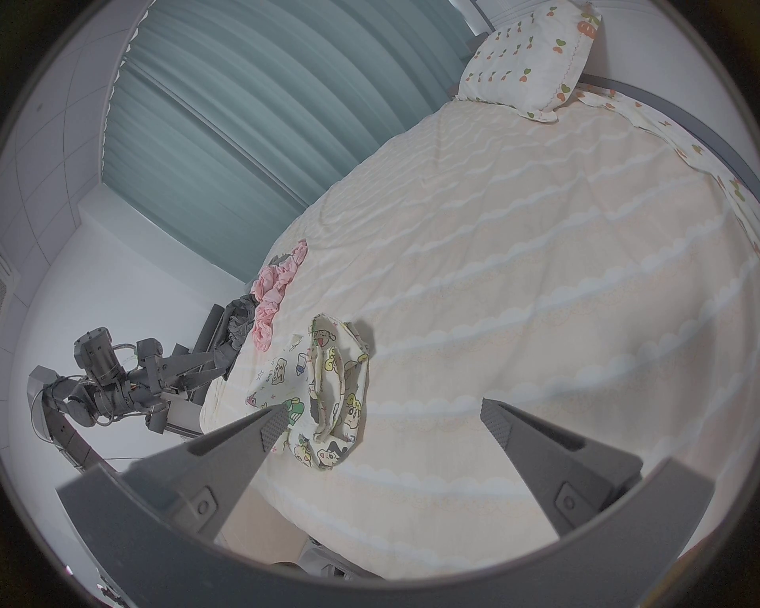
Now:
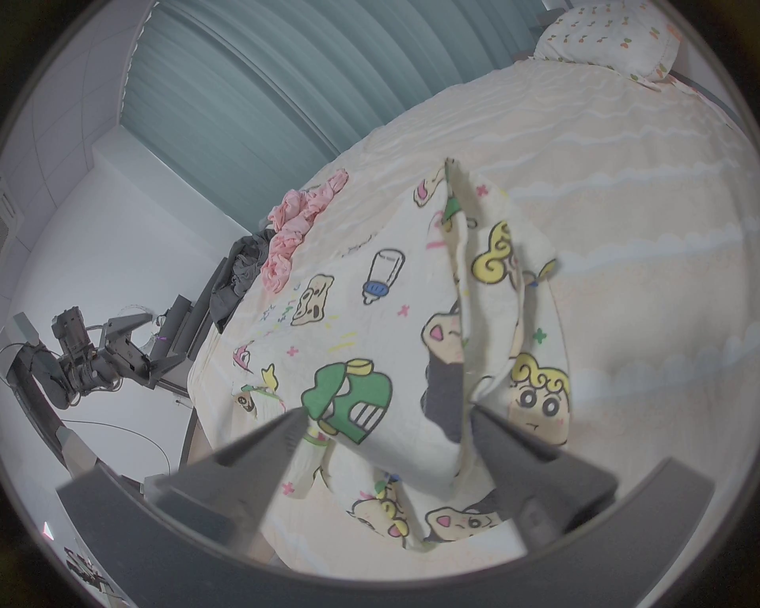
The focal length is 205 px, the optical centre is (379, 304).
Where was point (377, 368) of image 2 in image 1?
[299, 401]
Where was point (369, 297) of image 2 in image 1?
[298, 372]
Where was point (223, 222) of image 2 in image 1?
[210, 270]
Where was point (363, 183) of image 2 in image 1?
[314, 264]
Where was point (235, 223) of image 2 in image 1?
[222, 270]
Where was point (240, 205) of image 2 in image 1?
[224, 254]
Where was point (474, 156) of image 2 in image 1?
[365, 262]
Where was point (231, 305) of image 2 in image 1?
[231, 358]
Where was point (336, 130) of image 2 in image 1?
[300, 183]
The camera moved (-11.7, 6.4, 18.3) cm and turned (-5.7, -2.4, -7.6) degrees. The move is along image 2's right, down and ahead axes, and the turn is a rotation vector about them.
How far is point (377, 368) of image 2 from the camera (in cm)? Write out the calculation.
Match in image 1: (299, 401)
Lens distortion: too large to triangulate
Depth by eye ≈ 9.9 cm
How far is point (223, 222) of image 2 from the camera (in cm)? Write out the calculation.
Match in image 1: (210, 270)
Lens distortion: too large to triangulate
Depth by eye ≈ 198.8 cm
